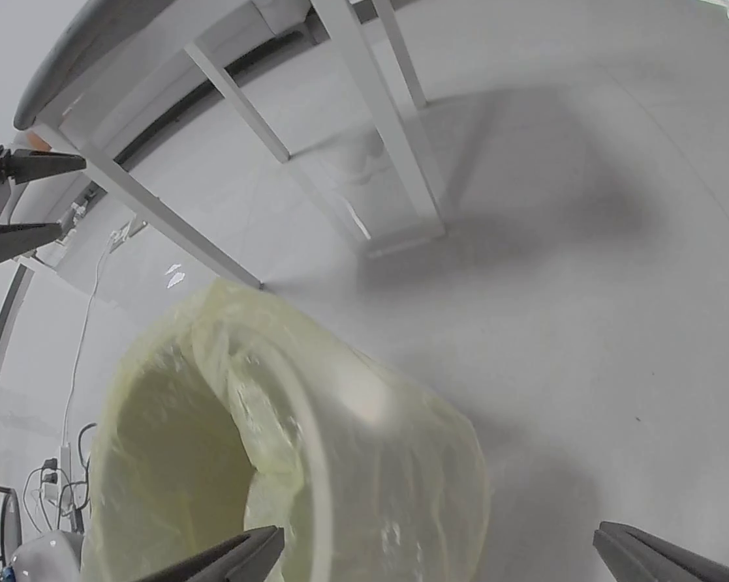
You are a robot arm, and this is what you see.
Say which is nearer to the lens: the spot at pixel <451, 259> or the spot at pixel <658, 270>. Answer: the spot at pixel <658, 270>
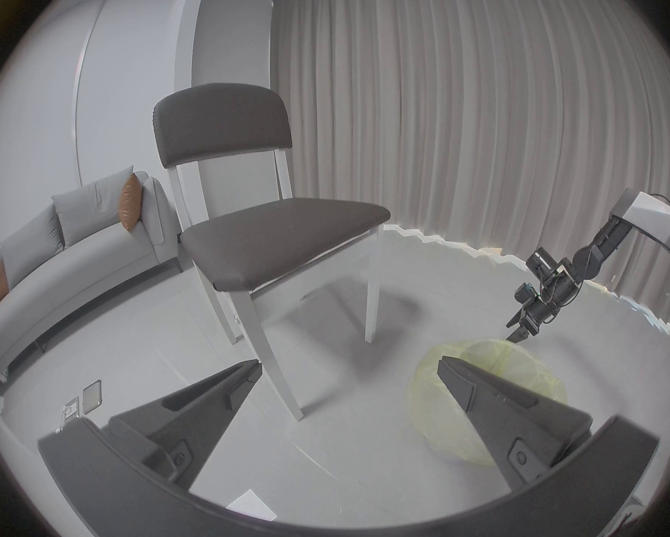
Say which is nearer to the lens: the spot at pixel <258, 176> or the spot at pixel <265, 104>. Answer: the spot at pixel <265, 104>
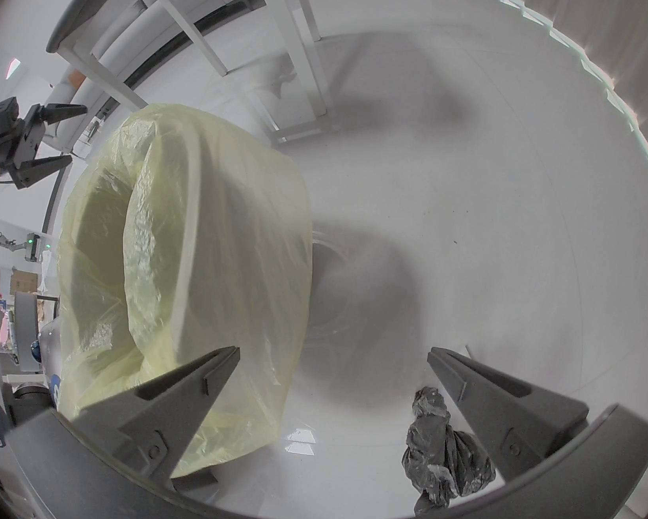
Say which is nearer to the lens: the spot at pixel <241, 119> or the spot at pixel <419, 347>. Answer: the spot at pixel <419, 347>
